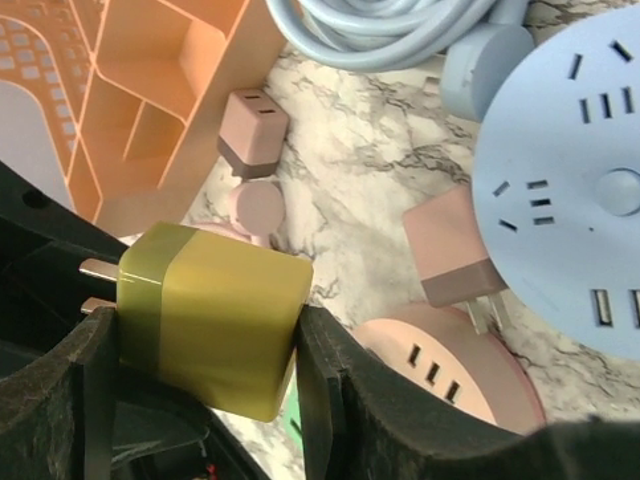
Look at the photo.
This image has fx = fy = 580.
Comparing how far the olive-yellow plug at column 211, row 318 and the point at column 240, row 464 are from the camera, the nearer is the olive-yellow plug at column 211, row 318.
The point at column 461, row 310 sits 11.2 inches from the camera.
The z-distance from the camera to the point at column 526, row 401 is 10.1 inches.
The segment joining the olive-yellow plug at column 211, row 318 and the point at column 526, row 401 has a length of 6.9 inches.
A string stretched from the point at column 600, row 37 to the point at column 468, row 363 would measure 5.3 inches.
The point at column 468, row 363 is farther from the camera than the point at column 600, row 37 by 2.8 inches.
The depth of the point at column 361, row 341 is 11.8 inches.
The image puts the point at column 358, row 235 at a depth of 13.1 inches.
